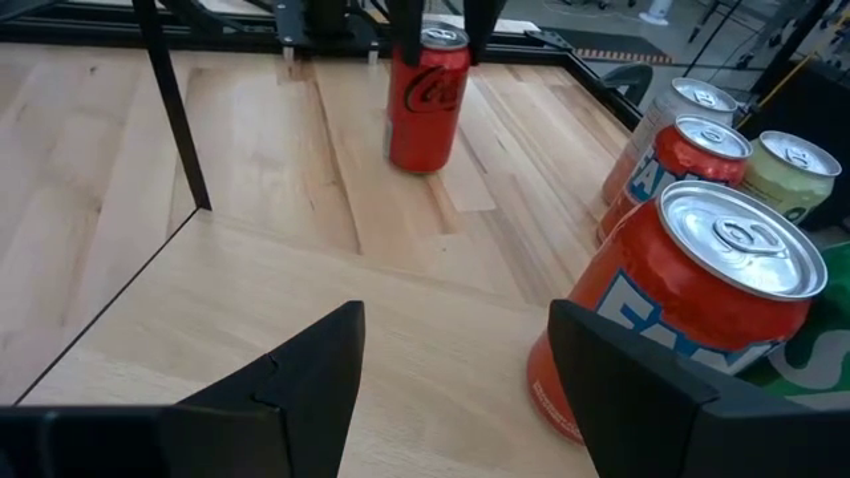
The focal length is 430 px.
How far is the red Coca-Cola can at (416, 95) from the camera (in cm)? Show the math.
Real size ~ 6.2 cm
Opposite edges: (389, 91), (460, 102)
Apparent size = sqrt((460 - 389)**2 + (102 - 91)**2) = 72 px
Distance from the camera = focal length * real size / apparent size = 430 * 6.2 / 72 = 37.0 cm
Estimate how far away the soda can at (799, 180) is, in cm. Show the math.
Real size ~ 5.6 cm
Opposite edges: (754, 153), (826, 197)
Apparent size = sqrt((826 - 754)**2 + (197 - 153)**2) = 84 px
Distance from the camera = focal length * real size / apparent size = 430 * 5.6 / 84 = 28.7 cm
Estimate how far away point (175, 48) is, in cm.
50.2
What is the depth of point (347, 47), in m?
0.547
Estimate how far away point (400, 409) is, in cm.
20.7
